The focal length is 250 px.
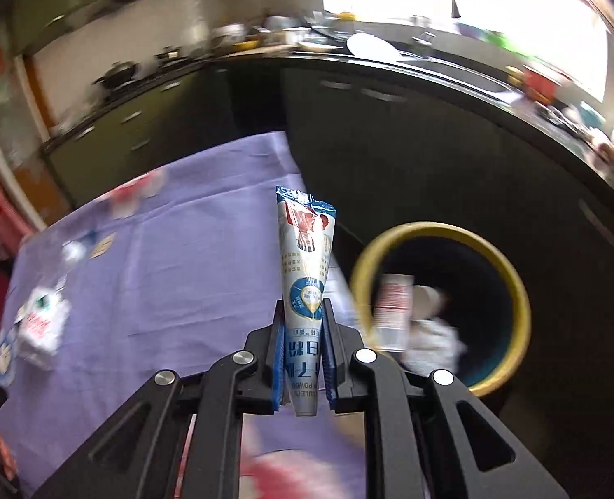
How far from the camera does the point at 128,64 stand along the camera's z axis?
1.06 m

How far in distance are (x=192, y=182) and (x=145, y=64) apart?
1.93 m

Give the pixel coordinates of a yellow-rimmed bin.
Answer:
[520, 289]

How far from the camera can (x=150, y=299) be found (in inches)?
8.88

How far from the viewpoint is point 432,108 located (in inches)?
18.54

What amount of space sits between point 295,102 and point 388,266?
2.765ft

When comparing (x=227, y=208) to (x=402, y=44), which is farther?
(x=402, y=44)

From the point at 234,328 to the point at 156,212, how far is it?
225 mm

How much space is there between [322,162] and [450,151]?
585mm

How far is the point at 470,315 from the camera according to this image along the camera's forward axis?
322 mm

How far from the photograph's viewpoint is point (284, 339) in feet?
0.32

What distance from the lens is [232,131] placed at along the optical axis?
1668 mm

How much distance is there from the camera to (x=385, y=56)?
0.68m

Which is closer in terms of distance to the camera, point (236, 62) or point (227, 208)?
point (227, 208)

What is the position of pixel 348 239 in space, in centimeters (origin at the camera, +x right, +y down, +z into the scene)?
(18.4, -4.4, 112.0)

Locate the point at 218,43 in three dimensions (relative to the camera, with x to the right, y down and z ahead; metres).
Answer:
(-0.536, -1.288, 1.117)

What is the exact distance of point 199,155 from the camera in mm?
361

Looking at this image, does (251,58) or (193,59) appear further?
(193,59)
